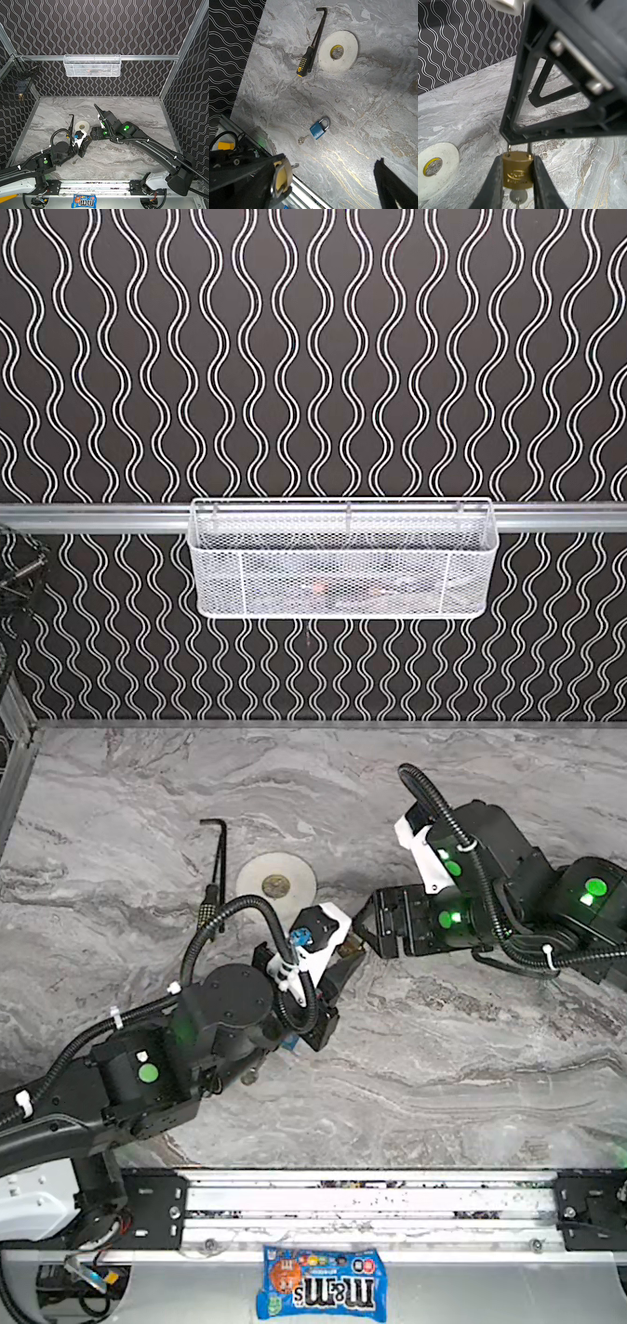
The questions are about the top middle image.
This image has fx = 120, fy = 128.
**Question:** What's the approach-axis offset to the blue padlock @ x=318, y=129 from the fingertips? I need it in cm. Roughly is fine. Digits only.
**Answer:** 20

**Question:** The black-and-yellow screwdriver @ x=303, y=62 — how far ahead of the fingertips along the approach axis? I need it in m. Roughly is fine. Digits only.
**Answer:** 0.31

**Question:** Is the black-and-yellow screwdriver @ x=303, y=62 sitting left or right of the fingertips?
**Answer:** left

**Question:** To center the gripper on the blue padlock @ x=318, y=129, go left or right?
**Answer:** left

